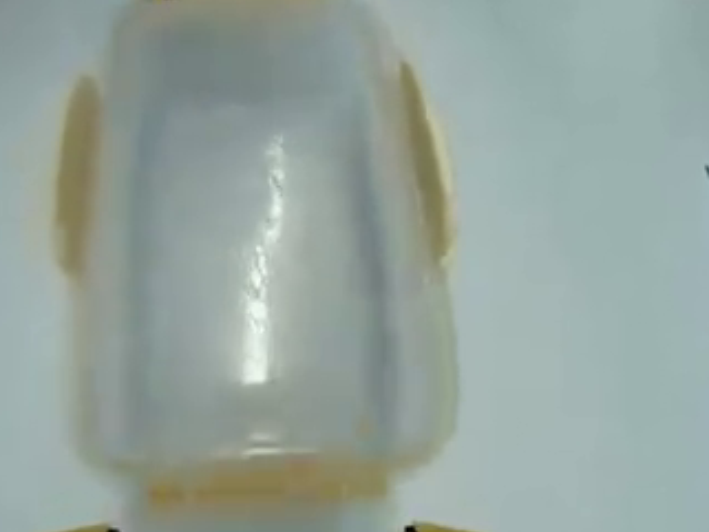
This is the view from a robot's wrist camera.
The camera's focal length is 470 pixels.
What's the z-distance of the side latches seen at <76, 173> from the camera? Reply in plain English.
Estimated at 192 mm.
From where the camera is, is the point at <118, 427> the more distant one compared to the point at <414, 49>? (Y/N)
N
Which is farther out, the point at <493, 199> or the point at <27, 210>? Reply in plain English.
The point at <493, 199> sits farther back.
